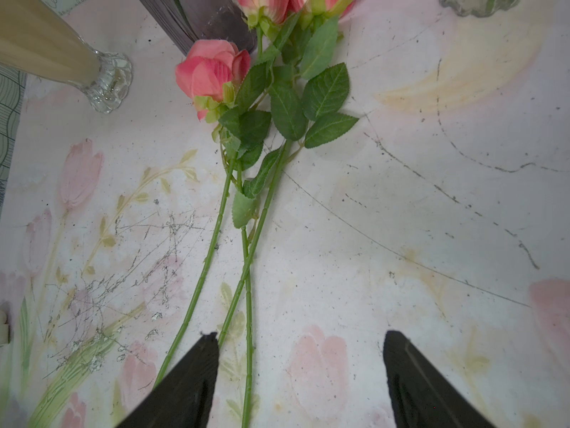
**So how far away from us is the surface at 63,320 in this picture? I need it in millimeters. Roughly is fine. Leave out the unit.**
367

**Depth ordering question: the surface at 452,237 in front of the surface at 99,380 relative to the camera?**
yep

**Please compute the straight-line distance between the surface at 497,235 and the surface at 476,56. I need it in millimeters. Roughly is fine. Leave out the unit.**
134

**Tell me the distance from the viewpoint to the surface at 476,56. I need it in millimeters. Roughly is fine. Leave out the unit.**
180

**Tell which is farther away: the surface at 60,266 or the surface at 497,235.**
surface at 60,266

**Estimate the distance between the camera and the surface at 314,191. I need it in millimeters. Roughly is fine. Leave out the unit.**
226

